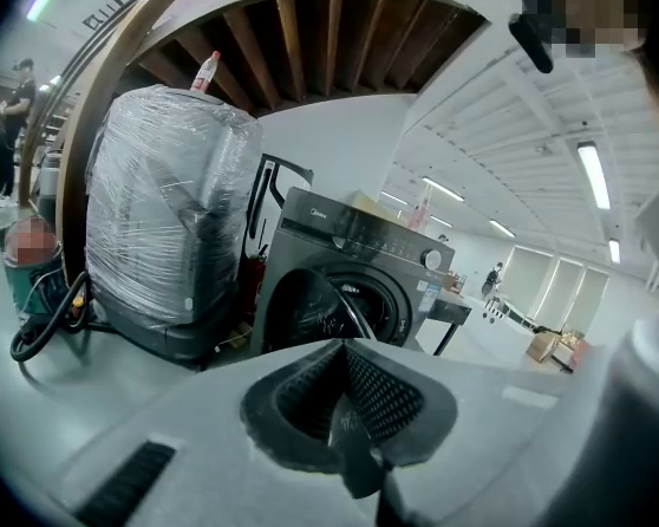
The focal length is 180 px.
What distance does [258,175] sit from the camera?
1.196 m

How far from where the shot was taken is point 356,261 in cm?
52.0

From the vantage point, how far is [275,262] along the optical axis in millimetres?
529

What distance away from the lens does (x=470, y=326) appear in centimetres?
277.2

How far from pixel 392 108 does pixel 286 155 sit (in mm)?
1308

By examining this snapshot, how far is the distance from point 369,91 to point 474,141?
1761mm

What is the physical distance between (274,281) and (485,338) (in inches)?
144.79

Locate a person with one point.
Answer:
[11, 130]

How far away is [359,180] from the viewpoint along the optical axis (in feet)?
5.849

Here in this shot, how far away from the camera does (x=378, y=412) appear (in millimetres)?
72

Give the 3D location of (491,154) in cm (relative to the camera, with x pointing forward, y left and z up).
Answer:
(179.3, -245.6, 164.6)

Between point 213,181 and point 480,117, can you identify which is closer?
point 213,181

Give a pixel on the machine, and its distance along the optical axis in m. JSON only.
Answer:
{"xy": [356, 286], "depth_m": 0.564}

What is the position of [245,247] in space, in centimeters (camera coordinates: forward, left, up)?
(132.2, 65.6, 11.8)

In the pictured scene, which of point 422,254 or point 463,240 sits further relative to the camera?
point 463,240

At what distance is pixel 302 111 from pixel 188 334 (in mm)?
2041

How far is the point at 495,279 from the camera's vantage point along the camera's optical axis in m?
4.067

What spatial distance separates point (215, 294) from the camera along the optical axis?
2.407 ft

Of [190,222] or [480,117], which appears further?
[480,117]
